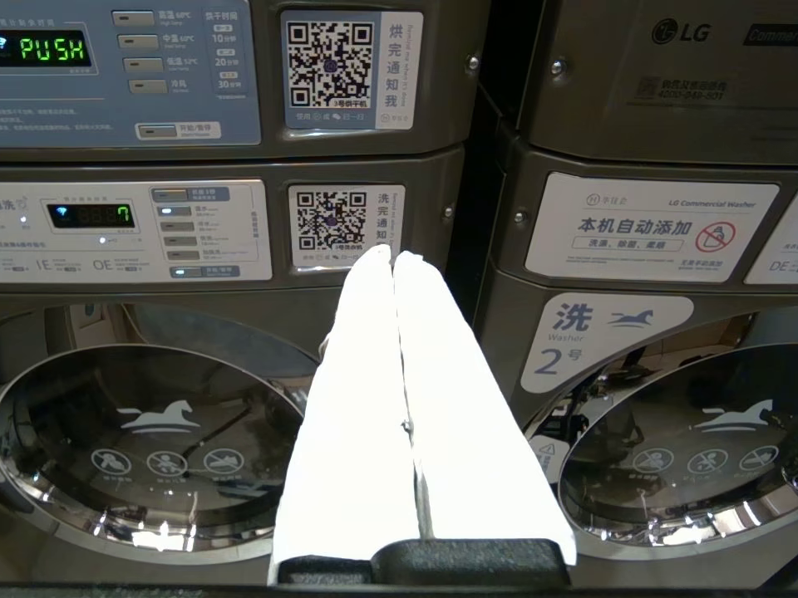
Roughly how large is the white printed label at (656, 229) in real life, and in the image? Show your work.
Actual size: about 19.1 cm
Edges: (536, 223), (751, 235)
Size in the image = sqrt((751 - 536)^2 + (235 - 223)^2) = 215 px
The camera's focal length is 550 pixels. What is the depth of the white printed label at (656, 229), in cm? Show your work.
Distance from the camera = focal length * actual size / size in the image = 550 * 19.1 / 215 = 48.9 cm
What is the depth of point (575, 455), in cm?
73.3
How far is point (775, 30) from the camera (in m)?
0.377
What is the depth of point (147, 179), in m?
0.446
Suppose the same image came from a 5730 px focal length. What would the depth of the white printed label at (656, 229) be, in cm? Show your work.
Distance from the camera = focal length * actual size / size in the image = 5730 * 19.1 / 215 = 509.0 cm
